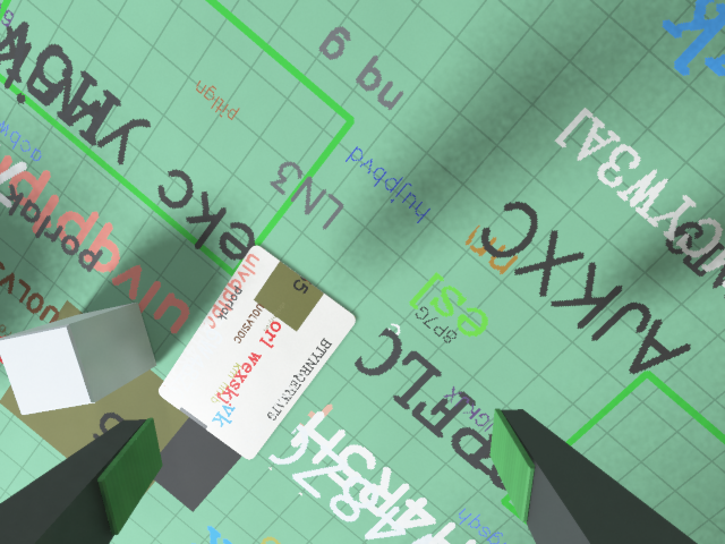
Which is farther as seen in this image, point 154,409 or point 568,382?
point 154,409

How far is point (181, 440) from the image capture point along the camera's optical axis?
17.1 cm

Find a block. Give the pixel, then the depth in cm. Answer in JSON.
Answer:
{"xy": [76, 358], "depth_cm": 13.0}

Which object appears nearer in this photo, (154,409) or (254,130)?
(254,130)

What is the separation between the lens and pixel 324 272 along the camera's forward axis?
0.498 feet

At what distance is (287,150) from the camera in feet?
0.479

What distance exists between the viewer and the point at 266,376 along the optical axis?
161 millimetres

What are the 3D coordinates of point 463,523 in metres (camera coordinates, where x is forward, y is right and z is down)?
(0.162, 0.045, 0.112)

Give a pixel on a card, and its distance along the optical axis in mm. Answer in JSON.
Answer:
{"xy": [255, 353], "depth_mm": 160}

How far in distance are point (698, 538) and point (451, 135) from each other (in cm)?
19.5

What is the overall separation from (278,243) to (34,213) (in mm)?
112

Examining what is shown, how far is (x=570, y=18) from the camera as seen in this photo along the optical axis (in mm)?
129

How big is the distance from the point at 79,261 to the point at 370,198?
13.4cm

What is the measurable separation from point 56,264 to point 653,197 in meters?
0.249

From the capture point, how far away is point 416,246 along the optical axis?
146 millimetres

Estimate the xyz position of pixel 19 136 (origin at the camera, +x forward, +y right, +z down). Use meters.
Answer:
(0.157, -0.148, -0.059)

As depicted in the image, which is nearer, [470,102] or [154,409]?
[470,102]

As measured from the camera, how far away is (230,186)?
15.1 cm

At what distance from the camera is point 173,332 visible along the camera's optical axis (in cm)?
16.3
